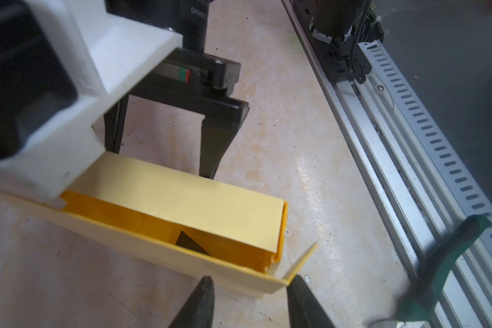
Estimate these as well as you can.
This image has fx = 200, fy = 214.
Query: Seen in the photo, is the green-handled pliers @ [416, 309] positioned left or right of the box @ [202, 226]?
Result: right
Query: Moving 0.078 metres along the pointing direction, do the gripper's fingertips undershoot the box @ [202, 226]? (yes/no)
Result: no
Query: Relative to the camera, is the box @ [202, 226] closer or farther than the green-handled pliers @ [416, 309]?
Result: closer
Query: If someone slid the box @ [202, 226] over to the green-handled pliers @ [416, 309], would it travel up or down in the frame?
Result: down
